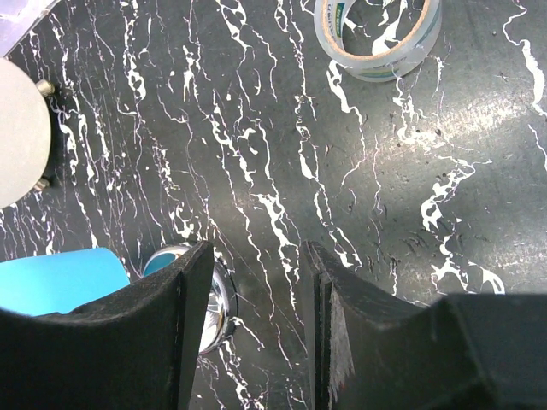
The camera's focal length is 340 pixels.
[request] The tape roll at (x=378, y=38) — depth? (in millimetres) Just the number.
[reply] 296
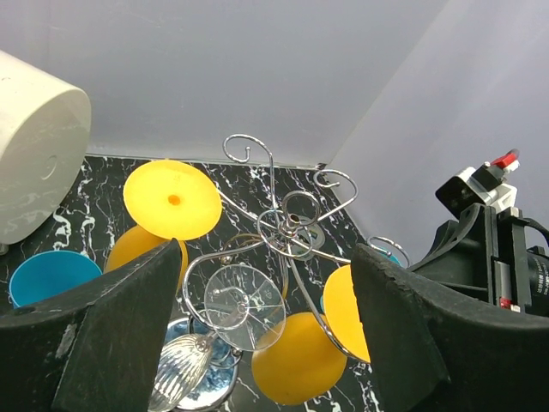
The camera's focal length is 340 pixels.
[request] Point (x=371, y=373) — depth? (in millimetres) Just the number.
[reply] 627
